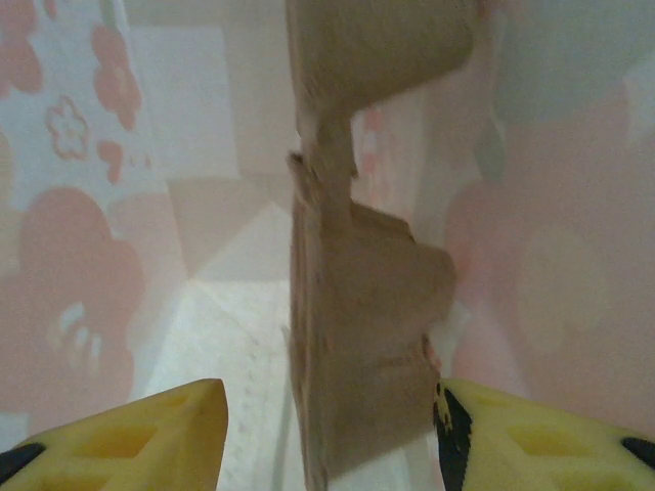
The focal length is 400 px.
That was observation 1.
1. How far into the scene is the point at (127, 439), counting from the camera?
7 cm
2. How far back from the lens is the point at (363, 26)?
6 cm
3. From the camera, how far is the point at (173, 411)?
7 cm
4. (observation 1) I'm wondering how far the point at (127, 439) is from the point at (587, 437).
8 cm
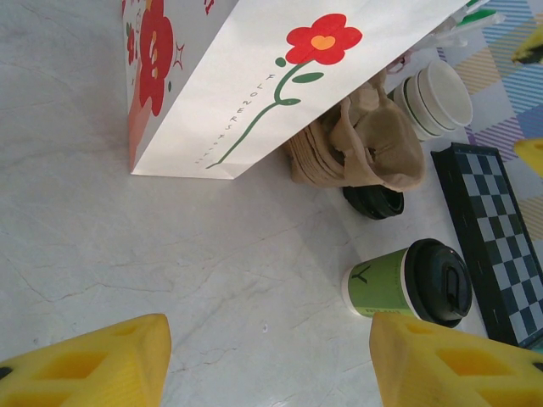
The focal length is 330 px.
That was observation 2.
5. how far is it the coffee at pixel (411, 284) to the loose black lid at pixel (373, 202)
13 cm
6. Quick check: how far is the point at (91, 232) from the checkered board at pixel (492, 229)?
61 cm
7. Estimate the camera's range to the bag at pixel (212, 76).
19 cm
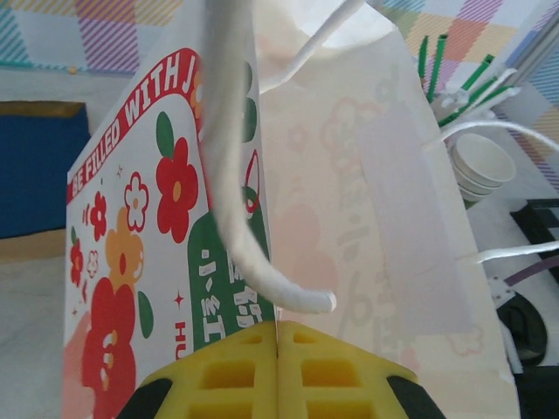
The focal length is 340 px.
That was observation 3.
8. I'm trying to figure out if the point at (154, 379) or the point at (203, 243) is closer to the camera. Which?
The point at (154, 379)
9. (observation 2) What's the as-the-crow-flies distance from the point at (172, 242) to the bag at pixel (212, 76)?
17 cm
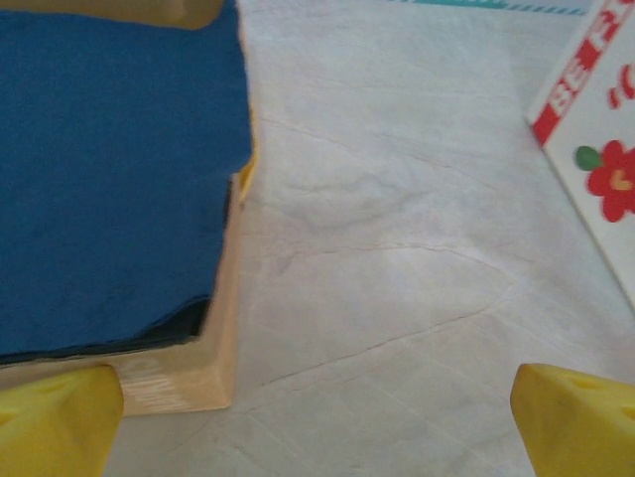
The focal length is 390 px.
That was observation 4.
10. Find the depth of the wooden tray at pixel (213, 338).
10 cm
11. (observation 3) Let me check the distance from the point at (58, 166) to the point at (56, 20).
29 cm
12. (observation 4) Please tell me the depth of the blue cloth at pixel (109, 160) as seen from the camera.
14 cm
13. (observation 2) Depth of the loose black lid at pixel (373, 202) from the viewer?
42 cm
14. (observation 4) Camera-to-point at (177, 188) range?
13 cm
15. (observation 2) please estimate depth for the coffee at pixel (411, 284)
31 cm
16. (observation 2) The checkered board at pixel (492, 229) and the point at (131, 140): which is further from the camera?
The checkered board at pixel (492, 229)
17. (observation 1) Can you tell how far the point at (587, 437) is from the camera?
6 cm
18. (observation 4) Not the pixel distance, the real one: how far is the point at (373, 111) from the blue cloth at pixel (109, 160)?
16 cm
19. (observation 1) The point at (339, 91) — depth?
6 cm
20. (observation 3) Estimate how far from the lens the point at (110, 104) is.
56 cm
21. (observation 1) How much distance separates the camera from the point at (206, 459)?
8 cm
